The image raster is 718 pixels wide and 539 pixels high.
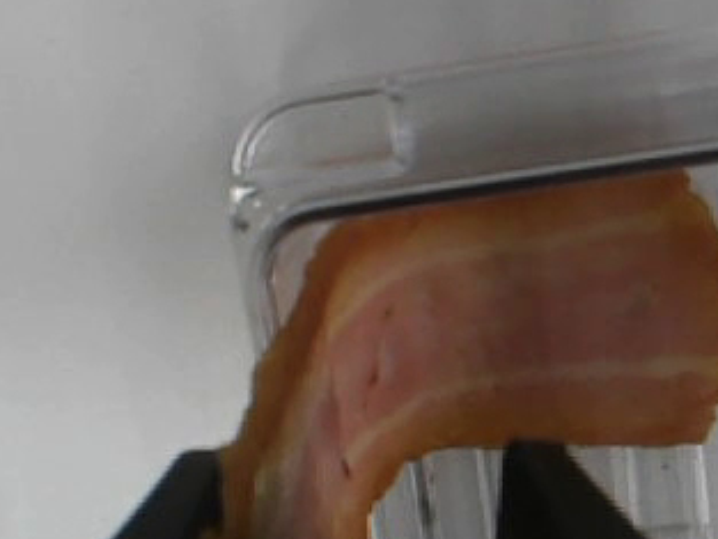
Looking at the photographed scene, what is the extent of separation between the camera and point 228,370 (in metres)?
0.185

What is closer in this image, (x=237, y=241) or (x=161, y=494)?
(x=161, y=494)

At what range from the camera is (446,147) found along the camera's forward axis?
177 millimetres

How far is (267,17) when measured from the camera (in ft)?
0.565

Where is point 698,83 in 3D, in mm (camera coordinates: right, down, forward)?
(53, -29, 176)

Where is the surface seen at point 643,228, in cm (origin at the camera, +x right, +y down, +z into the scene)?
(4.3, -0.6, 17.3)

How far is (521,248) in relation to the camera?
17.3 cm

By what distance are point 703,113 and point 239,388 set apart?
86 millimetres

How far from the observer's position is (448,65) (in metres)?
0.174

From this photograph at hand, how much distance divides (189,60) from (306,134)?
0.070 ft

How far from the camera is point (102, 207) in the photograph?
0.586 ft

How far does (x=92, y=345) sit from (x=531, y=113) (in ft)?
0.260

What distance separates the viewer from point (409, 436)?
17.4 cm

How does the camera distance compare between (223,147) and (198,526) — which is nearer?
(198,526)

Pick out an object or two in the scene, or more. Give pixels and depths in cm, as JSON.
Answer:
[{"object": "bacon", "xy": [528, 336], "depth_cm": 17.6}]

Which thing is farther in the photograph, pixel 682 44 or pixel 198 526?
pixel 682 44

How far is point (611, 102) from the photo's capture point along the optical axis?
176 mm

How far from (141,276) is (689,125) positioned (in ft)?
0.296
